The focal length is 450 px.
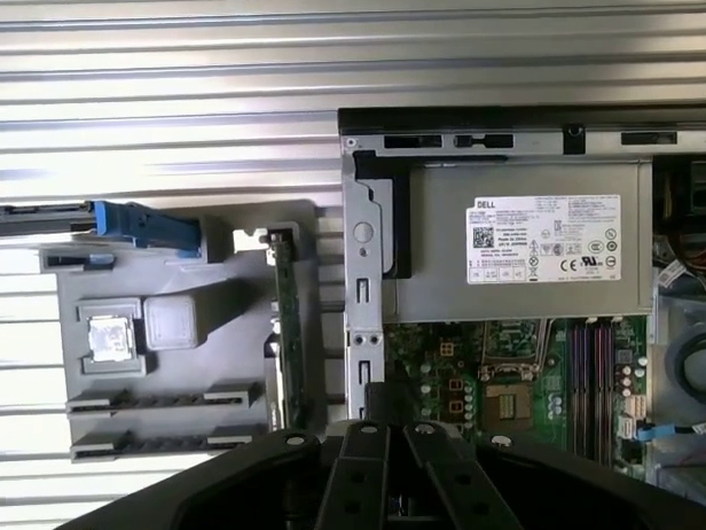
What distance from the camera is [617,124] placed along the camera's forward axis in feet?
0.698

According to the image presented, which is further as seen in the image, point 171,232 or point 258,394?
point 258,394

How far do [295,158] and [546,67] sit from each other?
22.1 cm

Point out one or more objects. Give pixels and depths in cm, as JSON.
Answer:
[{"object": "thin dark-green ram stick", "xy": [287, 330], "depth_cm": 30.8}]

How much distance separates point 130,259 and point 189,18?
204 mm

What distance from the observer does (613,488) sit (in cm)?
8.8

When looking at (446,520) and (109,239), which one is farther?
(109,239)

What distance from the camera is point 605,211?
224 mm

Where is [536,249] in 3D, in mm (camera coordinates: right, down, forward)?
(91, -8, 224)

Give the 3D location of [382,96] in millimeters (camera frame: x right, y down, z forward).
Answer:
(24, -138, 375)

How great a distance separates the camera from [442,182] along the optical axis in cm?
22.3

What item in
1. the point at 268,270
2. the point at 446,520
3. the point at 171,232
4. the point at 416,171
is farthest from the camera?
the point at 268,270

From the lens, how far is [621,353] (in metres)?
0.363

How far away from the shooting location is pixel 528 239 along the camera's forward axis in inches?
8.82

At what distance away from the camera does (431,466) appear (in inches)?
3.73

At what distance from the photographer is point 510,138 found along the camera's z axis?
0.213m

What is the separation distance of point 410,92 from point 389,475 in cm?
34.0

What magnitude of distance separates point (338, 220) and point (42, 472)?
333mm
